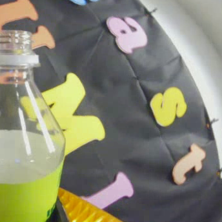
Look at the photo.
The surface at 117,16 closer than 60cm to the lens?
No.

Estimate depth: the surface at 22,134. (in cm)
Around 8.3cm.

Please report the distance between the lens and the surface at 85,46. (in cm)
Around 90.3cm.

Is the surface at 160,109 nearer the camera than the surface at 15,173, or is it the reverse?
The surface at 15,173.

Which one is deeper in the image, the surface at 97,48 or the surface at 36,128?
The surface at 97,48.

